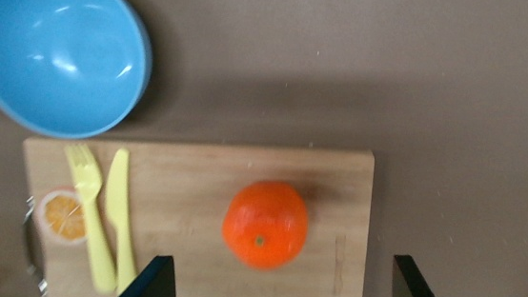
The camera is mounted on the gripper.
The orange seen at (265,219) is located 13.8 cm from the end effector's fingertips.
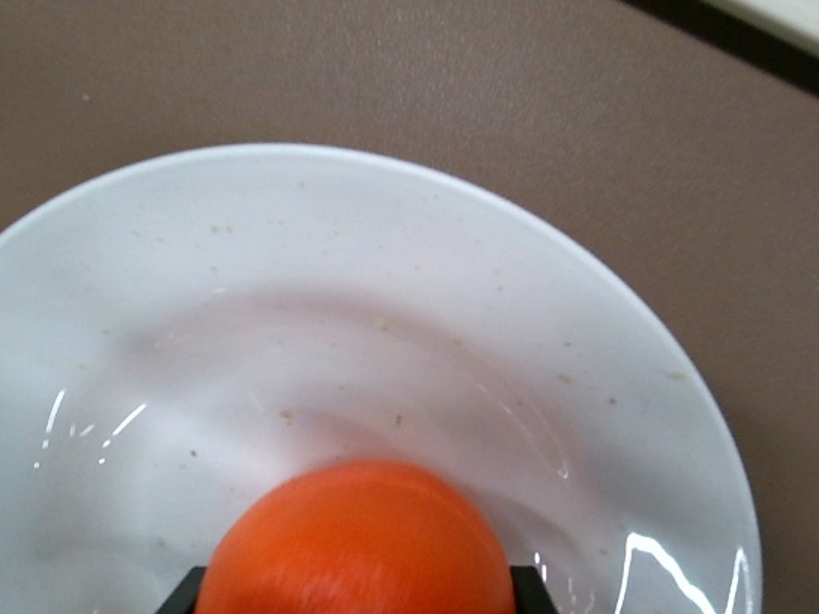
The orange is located 5.7 cm from the end effector's fingertips.
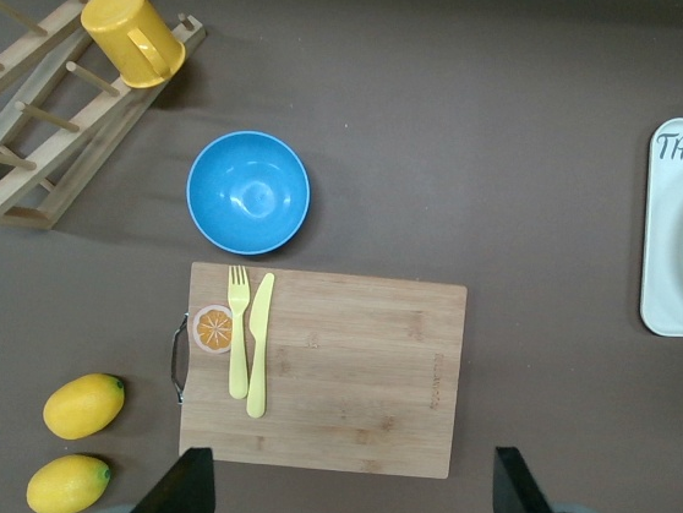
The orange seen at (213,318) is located 44.2 cm from the end effector's fingertips.
